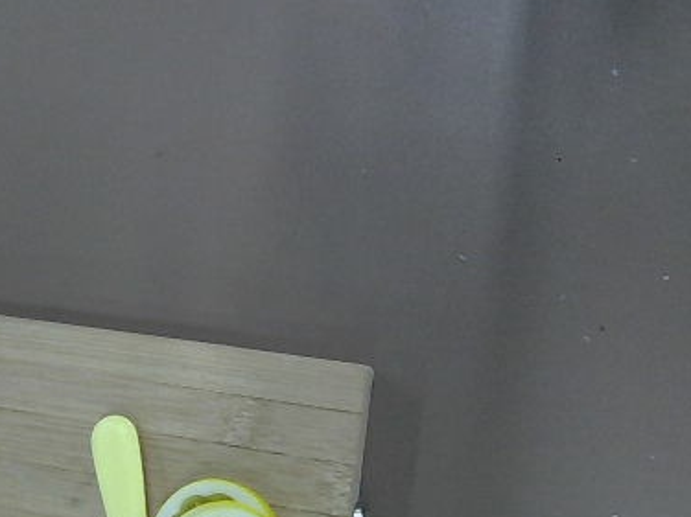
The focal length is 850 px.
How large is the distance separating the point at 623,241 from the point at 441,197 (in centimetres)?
8.1

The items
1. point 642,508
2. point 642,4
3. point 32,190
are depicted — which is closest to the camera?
point 642,508

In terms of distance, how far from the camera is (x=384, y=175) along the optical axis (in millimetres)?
388

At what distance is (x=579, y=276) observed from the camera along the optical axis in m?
0.367

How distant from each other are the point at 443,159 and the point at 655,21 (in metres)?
0.108

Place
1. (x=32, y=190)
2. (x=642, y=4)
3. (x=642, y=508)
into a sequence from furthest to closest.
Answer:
(x=32, y=190)
(x=642, y=4)
(x=642, y=508)

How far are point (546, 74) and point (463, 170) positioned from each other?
5.5 centimetres

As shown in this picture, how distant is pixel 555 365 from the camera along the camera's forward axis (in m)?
0.365

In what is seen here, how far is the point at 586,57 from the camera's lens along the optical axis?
14.86 inches

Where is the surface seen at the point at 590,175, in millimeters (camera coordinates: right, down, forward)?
(106, -36, 371)

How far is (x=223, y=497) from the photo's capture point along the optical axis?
1.173 ft

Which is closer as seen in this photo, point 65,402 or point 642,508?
point 642,508

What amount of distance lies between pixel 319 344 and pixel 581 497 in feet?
0.430

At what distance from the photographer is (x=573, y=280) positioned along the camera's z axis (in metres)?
0.368

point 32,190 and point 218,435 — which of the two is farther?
point 32,190

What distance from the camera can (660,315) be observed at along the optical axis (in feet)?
1.179

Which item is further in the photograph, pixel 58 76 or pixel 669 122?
pixel 58 76

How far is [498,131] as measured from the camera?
381mm

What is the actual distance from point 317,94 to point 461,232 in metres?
0.093

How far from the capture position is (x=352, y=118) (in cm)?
39.3

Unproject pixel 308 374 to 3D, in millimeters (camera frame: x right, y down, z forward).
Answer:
(-16, 50, 366)

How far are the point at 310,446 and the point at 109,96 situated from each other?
0.195 meters

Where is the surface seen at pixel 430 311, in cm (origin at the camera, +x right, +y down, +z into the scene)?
(3.8, 2.4, 37.7)
